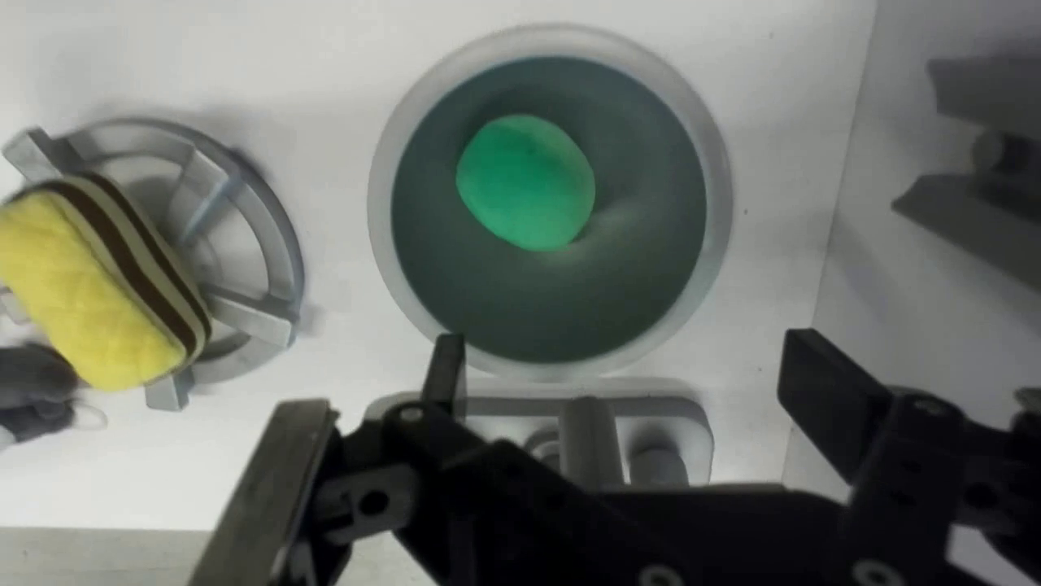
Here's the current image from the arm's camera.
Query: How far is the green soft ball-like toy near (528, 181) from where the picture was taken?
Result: Approximately 0.270 m.
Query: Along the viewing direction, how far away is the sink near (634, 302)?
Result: Looks like 0.283 m.
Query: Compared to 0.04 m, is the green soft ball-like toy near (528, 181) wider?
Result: Yes.
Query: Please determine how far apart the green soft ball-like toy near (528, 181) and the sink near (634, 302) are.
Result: 0.076 m
